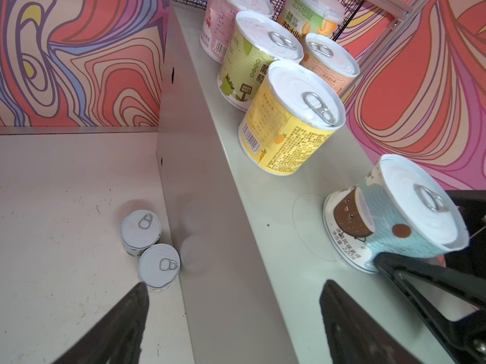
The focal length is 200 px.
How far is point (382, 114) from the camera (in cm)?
71.0
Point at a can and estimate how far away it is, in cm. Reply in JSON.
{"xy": [262, 42], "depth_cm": 19.0}
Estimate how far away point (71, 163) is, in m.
0.478
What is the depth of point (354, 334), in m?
0.065
